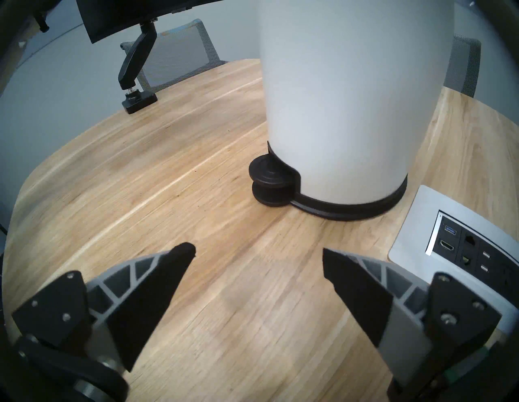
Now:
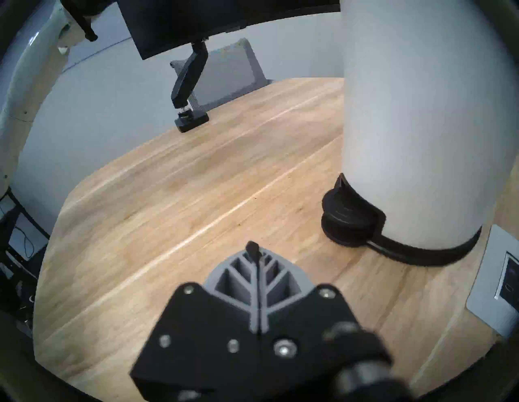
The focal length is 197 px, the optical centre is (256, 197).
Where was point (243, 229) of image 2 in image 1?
[182, 199]
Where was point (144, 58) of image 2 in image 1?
[93, 41]
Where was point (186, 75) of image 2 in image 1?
[133, 56]
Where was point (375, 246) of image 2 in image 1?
[297, 205]
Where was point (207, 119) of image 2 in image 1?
[155, 100]
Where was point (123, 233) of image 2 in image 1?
[69, 214]
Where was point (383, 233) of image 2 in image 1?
[302, 192]
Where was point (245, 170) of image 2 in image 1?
[187, 146]
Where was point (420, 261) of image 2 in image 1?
[337, 216]
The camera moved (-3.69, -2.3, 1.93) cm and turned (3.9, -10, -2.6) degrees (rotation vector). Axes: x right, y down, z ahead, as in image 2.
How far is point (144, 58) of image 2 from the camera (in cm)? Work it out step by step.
In image 1: (93, 41)
Lens distortion: too large to triangulate
Estimated depth ≈ 56.8 cm
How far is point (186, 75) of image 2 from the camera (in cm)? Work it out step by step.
In image 1: (133, 56)
Lens distortion: too large to triangulate
Estimated depth ≈ 55.4 cm
